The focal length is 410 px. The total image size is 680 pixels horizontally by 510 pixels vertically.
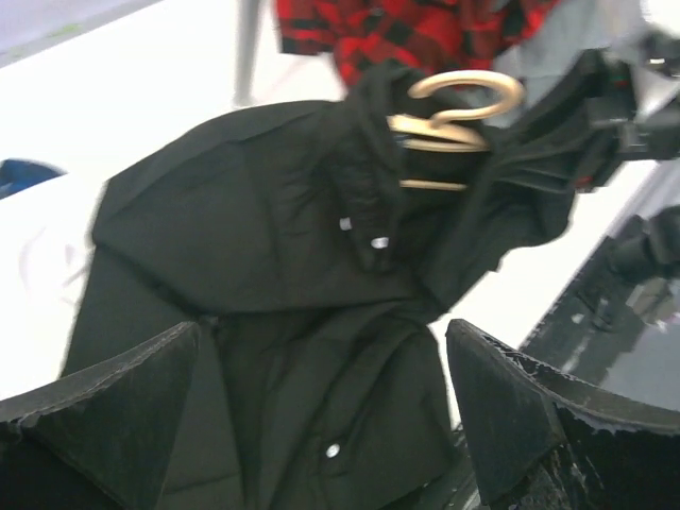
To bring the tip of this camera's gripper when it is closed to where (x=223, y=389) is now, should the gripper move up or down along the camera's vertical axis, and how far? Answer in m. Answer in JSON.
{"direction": "down", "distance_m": 0.087}

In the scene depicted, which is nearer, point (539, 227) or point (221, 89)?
point (539, 227)

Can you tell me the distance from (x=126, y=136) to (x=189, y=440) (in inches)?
14.73

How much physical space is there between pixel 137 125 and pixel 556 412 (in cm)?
57.0

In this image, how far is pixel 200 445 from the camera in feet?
1.13

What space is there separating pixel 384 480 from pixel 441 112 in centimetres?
34.8

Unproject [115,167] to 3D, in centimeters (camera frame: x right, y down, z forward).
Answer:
(-23.3, -9.2, 41.4)

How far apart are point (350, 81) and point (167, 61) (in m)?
0.25

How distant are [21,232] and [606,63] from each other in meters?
0.47

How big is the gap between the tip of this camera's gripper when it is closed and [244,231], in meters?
0.21

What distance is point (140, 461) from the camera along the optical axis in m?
0.10

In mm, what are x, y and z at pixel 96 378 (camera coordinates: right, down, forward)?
(-55, 26, 90)

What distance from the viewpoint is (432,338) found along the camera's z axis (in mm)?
482

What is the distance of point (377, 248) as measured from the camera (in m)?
0.38

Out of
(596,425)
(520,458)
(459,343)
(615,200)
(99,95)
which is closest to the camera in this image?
(596,425)

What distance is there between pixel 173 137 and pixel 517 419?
539 mm

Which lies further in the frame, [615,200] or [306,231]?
[615,200]

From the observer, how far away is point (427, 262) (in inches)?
17.56

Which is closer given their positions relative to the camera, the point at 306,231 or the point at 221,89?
the point at 306,231

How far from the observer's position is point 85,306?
32.3 cm

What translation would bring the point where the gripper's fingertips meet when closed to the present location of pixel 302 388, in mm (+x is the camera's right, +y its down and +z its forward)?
(-32, 96, 236)

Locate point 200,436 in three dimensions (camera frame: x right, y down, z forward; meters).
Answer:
(-0.122, 0.149, 0.345)

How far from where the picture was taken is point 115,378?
0.299 feet

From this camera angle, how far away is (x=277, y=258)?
1.160 ft

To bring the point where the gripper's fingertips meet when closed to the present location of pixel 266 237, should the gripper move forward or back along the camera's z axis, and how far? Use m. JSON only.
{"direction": "forward", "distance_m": 0.196}

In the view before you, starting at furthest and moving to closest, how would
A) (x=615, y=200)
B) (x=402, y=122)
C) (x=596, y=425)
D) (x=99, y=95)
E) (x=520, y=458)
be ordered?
1. (x=615, y=200)
2. (x=99, y=95)
3. (x=402, y=122)
4. (x=520, y=458)
5. (x=596, y=425)

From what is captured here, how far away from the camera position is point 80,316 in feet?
1.06
